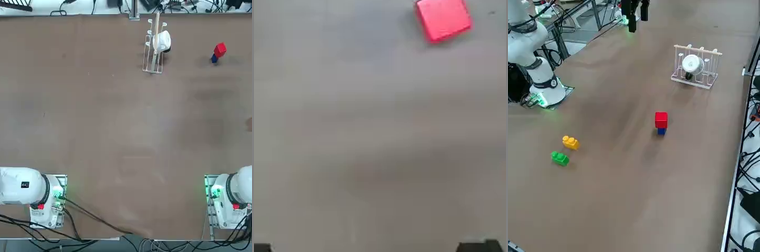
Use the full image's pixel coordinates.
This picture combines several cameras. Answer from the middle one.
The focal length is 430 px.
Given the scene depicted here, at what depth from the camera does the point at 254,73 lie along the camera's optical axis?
1.907ft

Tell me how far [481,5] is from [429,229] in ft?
1.052

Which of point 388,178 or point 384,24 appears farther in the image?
point 388,178

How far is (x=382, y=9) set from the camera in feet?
1.832

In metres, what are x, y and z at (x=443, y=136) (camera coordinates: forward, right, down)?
(0.593, 0.088, 0.015)

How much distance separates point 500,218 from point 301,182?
0.952ft

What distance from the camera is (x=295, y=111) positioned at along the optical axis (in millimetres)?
590

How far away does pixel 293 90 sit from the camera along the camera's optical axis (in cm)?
58.5

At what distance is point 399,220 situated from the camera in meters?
0.620

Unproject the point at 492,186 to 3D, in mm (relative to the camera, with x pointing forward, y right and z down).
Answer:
(607, 159, 85)

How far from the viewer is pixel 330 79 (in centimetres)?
58.0

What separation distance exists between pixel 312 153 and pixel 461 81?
0.229 metres

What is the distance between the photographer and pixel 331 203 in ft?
2.025

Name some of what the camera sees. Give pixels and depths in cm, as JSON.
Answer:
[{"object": "red cube", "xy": [443, 16], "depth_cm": 45.1}]

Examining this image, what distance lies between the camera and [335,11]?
1.840ft

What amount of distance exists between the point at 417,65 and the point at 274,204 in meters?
0.282

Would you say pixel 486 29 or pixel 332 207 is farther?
pixel 332 207
